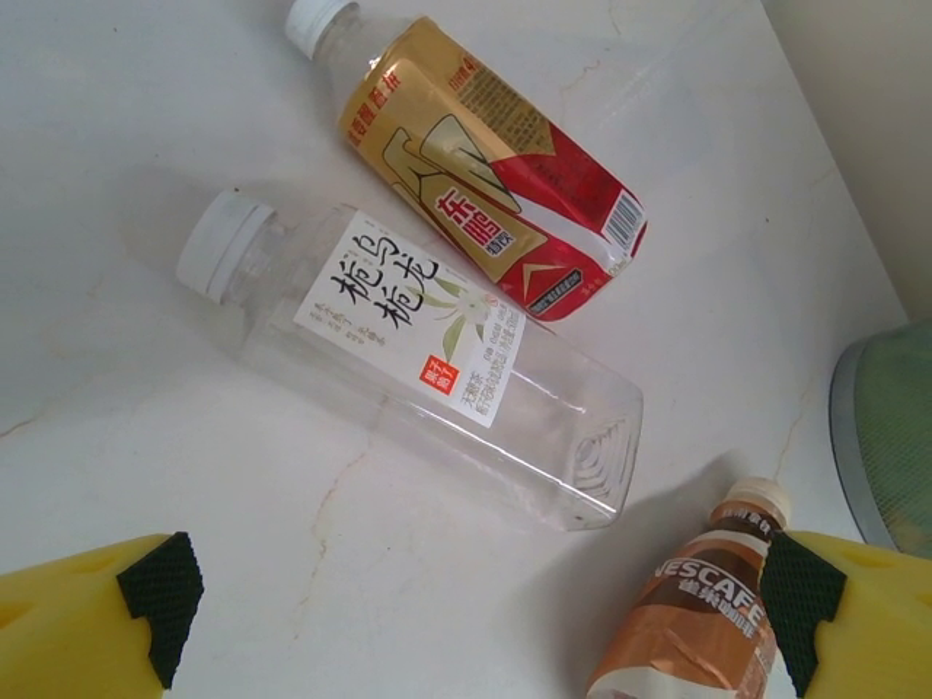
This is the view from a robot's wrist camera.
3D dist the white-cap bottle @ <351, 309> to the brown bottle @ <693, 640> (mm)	183
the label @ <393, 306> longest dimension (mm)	79
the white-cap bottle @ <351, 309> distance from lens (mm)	199
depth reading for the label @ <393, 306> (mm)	207
